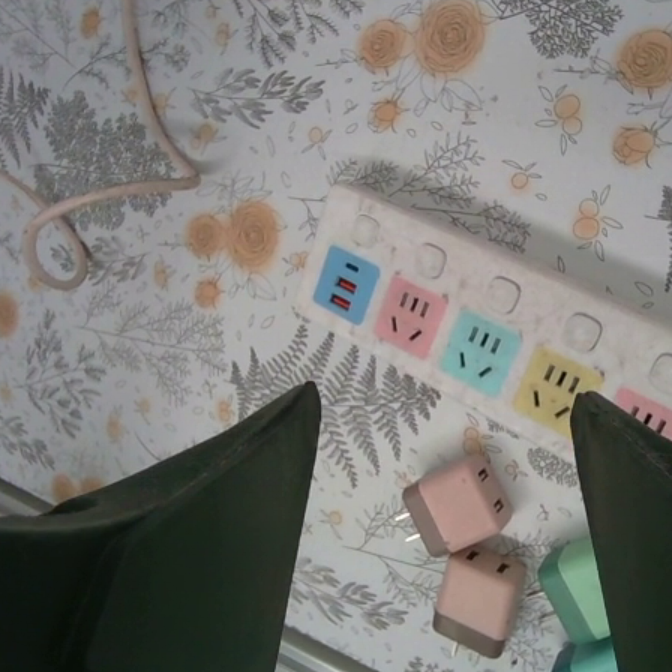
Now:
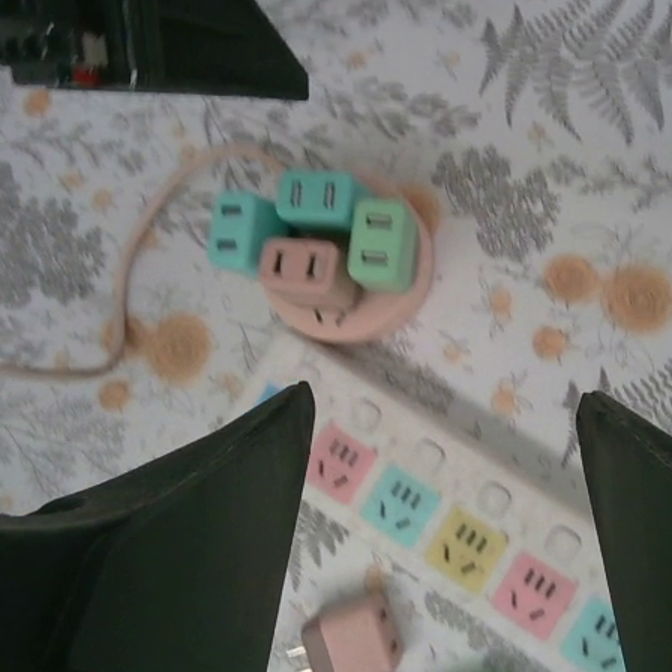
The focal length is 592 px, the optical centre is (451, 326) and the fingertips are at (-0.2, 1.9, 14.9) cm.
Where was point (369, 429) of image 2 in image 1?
[436, 275]
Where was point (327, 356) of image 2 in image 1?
[384, 204]
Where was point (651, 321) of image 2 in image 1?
out of view
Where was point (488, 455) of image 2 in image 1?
[571, 285]
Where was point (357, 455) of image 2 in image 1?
[428, 304]
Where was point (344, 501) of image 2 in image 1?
[421, 356]
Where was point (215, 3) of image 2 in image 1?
out of view
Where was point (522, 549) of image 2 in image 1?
[622, 385]
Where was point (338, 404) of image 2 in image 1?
[400, 252]
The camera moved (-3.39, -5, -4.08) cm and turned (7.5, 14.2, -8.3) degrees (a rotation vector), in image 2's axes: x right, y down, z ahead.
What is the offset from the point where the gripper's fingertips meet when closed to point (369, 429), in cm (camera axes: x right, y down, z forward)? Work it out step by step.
Same point in image 1: (436, 275)
Lens distortion: small
Without the rotation = (436, 275) rotated by (-7.5, -14.2, 8.3) degrees = (288, 340)
Parallax in y = 340 - 429 = -89 px
Pixels from centre = 340 - 326 = 14 px
Depth = (focal length * move down - pixels from centre * move ahead) / parallax = (592 * (-5) - 14 * (-4.08)) / (-89) = (-2960 - (-57.12)) / (-89) = -2902.88 / (-89) = 32.6 cm
Right of the camera = (x - centre x) * depth / focal length = (369 - 451) * 32.6 / 592 = -4.5 cm
Down from the camera = (y - centre y) * depth / focal length = (429 - 326) * 32.6 / 592 = 5.7 cm
From the fingertips = (right, down, depth) - fingertips = (-4.5, 5.7, 32.6) - (-0.2, 1.9, 14.9) = (-4.3, 3.8, 17.7) cm
Is that point where the fingertips would close? no
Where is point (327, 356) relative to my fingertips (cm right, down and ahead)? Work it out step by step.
Same point in image 1: (384, 204)
Lens distortion: small
Without the rotation = (384, 204) rotated by (-7.5, -14.2, 8.3) degrees = (245, 259)
Parallax in y = 259 - 356 = -97 px
Pixels from centre = 259 - 326 = -67 px
Depth = (focal length * move down - pixels from centre * move ahead) / parallax = (592 * (-5) - (-67) * (-4.08)) / (-97) = (-2960 - 273.36) / (-97) = -3233.36 / (-97) = 33.3 cm
Right of the camera = (x - centre x) * depth / focal length = (327 - 451) * 33.3 / 592 = -7.0 cm
Down from the camera = (y - centre y) * depth / focal length = (356 - 326) * 33.3 / 592 = 1.7 cm
From the fingertips = (right, down, depth) - fingertips = (-7.0, 1.7, 33.3) - (-0.2, 1.9, 14.9) = (-6.8, -0.2, 18.4) cm
Is that point where the fingertips would close? no
